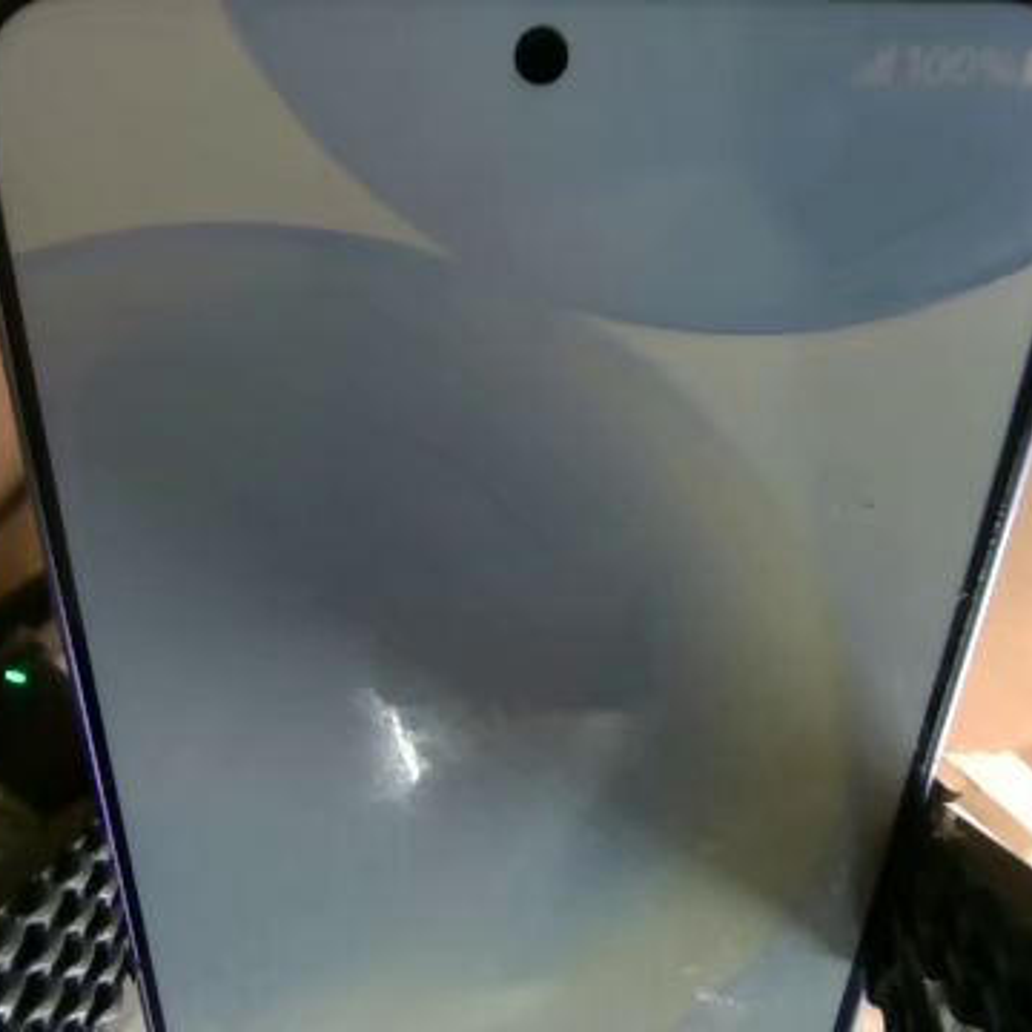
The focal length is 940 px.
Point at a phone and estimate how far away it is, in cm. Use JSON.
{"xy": [534, 302], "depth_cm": 6.8}
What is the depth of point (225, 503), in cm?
7.4
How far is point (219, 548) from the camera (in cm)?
7.6
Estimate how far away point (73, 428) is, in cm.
7.2
